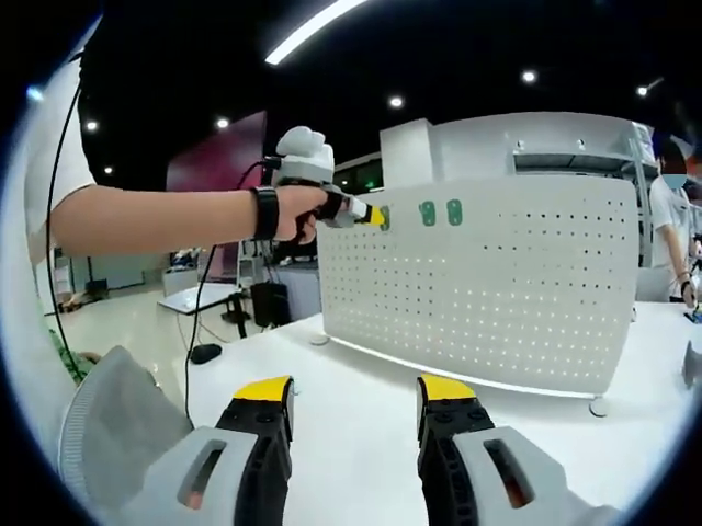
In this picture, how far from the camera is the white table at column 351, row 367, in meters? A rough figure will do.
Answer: About 0.48 meters
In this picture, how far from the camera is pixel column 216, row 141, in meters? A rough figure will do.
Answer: About 0.68 meters
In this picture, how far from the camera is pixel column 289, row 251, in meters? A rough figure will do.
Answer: About 3.04 meters
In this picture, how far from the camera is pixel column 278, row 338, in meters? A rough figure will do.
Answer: About 0.65 meters
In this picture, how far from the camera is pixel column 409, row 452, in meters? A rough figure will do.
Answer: About 0.23 meters
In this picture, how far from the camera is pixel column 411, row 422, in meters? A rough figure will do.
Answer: About 0.29 meters
